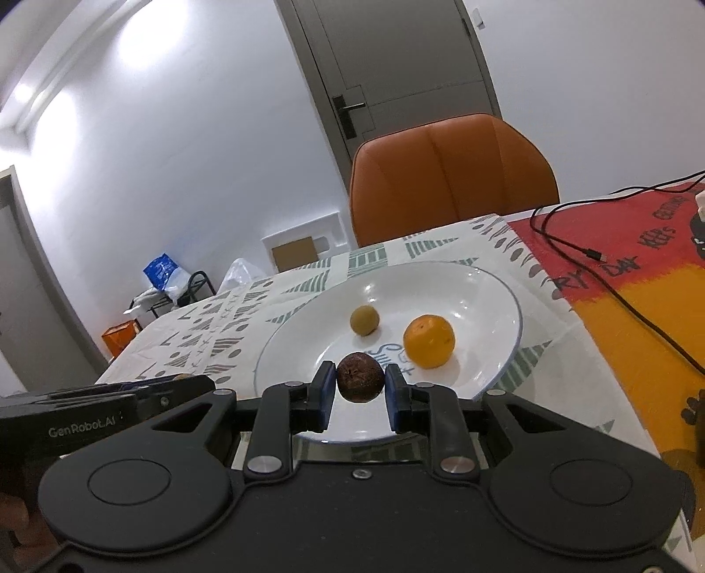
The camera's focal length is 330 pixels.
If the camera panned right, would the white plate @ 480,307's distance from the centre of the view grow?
no
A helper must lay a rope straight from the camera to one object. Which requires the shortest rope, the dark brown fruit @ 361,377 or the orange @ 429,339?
the dark brown fruit
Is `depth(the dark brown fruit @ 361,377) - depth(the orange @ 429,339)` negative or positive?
negative
